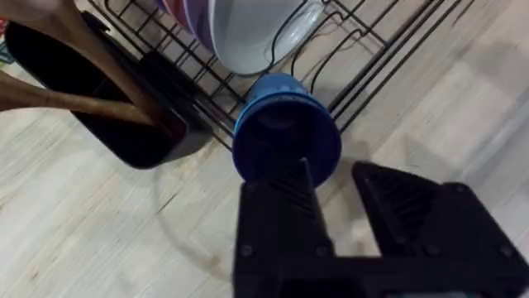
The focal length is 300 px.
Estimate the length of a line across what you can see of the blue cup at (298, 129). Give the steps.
Real size ≈ 7.5 cm
Endpoints: (235, 124), (340, 133)
Size in the image = √((340 - 235)² + (133 - 124)²) = 105 px
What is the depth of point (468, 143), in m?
0.338
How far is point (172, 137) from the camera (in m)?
0.273
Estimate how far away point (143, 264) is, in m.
0.341
